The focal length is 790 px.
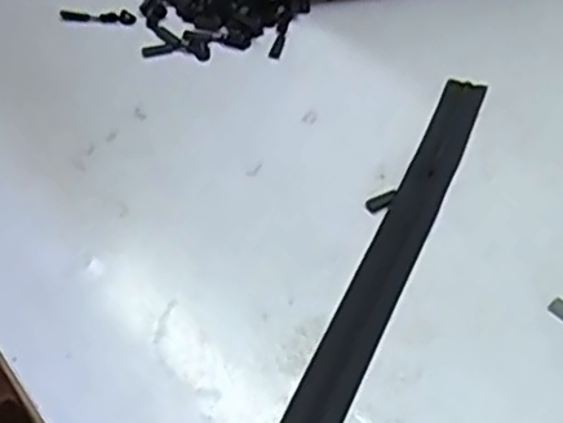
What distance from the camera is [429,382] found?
448mm

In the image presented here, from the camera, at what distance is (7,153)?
53.5cm

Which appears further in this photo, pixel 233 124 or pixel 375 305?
pixel 233 124

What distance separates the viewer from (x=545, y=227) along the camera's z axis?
52.3 cm

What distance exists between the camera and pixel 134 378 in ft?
1.430

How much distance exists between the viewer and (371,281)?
0.491 m

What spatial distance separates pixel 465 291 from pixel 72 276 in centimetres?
23.9

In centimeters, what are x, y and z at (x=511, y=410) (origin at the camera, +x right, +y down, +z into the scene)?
(12.6, 10.9, 44.0)

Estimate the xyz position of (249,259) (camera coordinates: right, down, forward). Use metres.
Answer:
(-0.020, 0.030, 0.497)

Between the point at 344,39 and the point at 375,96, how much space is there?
0.073 meters

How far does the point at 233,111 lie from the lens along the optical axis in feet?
1.943

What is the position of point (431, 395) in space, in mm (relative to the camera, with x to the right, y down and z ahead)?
(83, 102, 444)

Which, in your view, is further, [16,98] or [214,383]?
[16,98]

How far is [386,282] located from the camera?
49.1cm

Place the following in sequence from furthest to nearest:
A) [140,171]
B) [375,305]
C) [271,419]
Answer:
[140,171] → [375,305] → [271,419]

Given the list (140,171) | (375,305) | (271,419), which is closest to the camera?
(271,419)

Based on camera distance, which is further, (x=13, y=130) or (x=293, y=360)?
(x=13, y=130)

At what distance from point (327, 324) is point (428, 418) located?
78 millimetres

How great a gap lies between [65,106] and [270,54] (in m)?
0.166

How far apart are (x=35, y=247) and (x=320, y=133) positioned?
21.6cm

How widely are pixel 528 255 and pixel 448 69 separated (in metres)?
0.182

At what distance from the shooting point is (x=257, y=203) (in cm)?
52.9

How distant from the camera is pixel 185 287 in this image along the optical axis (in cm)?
47.9
